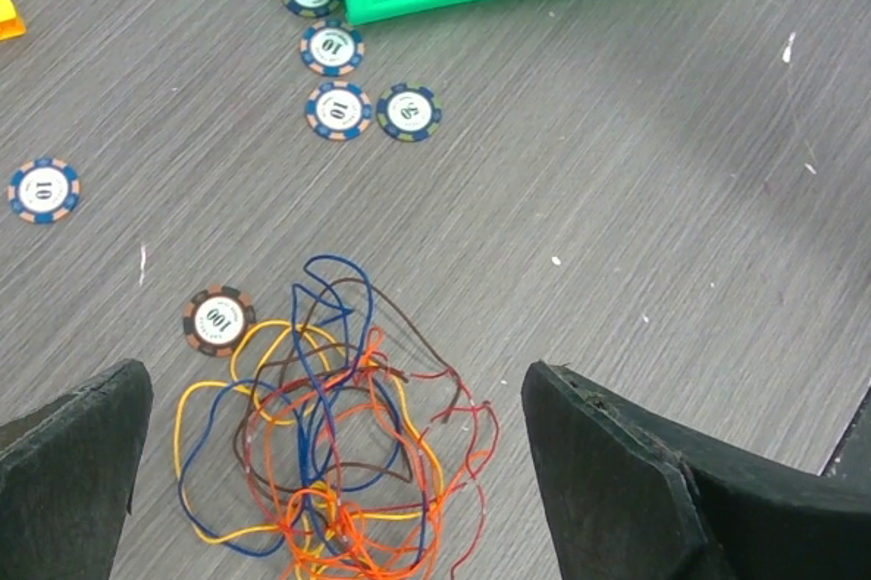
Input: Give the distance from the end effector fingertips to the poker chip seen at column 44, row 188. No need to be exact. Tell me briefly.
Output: 292 mm, roughly.
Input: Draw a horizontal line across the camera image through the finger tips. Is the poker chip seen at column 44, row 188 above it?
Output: Yes.
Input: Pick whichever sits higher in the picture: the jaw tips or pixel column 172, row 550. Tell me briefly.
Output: The jaw tips are higher in the picture.
